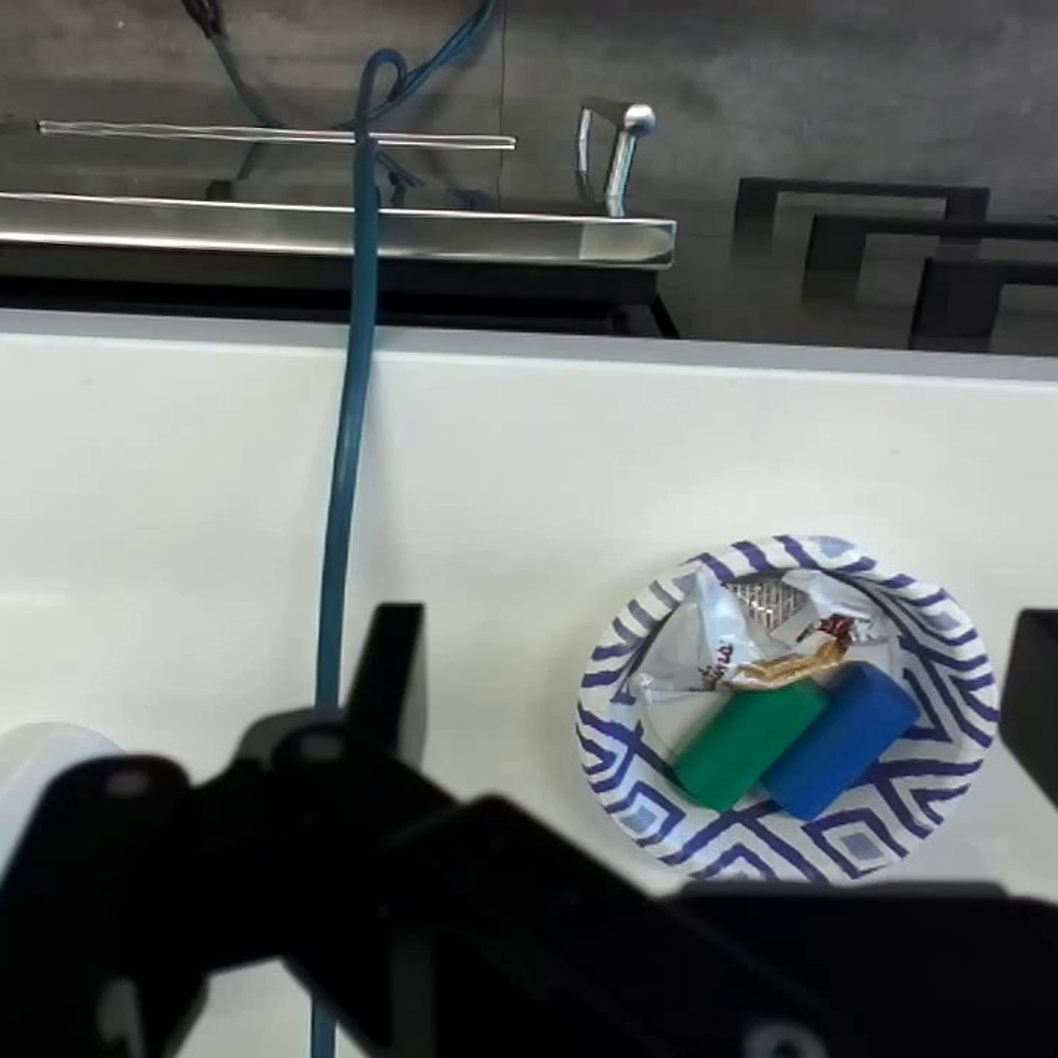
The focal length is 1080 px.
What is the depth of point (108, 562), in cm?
41.7
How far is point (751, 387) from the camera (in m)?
0.382
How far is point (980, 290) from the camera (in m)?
0.487
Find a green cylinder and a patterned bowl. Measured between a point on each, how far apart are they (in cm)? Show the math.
Green cylinder: pixel (766, 717), depth ≈ 40.5 cm
Patterned bowl: pixel (745, 842), depth ≈ 42.8 cm
Gap in the image plane ≈ 5.4 cm
Depth gap = 42.8 - 40.5 = 2.3 cm
Straight-line distance = √(gap in the image plane² + depth gap²) = √(5.4² + 2.3²) = 5.9 cm
